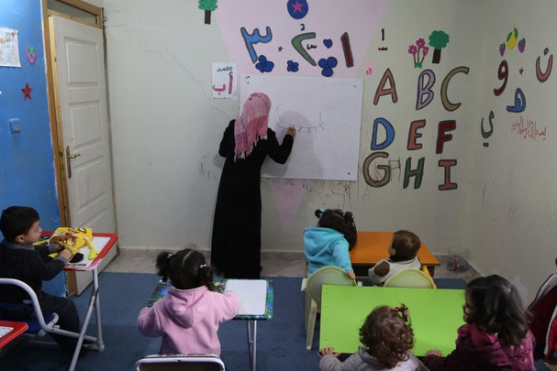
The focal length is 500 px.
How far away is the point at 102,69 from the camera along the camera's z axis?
13.6ft

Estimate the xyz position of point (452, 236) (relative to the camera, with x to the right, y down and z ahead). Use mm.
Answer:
(1583, 467, 4504)

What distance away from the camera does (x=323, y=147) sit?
14.1ft

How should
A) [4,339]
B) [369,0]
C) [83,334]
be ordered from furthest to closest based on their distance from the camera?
[369,0]
[83,334]
[4,339]

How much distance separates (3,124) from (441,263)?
357cm

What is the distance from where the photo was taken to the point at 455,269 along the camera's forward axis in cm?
435

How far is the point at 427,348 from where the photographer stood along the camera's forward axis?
78.8 inches

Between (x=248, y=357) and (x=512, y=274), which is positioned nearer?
(x=248, y=357)

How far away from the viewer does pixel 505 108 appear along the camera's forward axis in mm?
3752

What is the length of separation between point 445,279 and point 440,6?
7.42ft

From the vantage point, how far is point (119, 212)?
4.49m

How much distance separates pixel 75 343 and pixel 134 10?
2609 mm

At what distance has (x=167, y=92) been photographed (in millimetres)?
4250

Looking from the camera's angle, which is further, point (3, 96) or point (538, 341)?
point (3, 96)

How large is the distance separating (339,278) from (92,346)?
1.57 m

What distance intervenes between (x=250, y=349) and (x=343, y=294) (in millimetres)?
747

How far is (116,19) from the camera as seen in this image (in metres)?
4.14

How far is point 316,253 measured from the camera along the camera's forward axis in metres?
3.07

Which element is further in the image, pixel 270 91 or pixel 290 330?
pixel 270 91

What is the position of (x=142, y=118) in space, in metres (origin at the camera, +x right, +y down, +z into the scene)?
(-1.15, -0.57, 4.31)

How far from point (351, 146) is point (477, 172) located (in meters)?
1.09

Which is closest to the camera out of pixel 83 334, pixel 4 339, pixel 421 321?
pixel 4 339

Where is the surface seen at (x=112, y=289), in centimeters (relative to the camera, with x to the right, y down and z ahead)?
(-127, 80, 387)
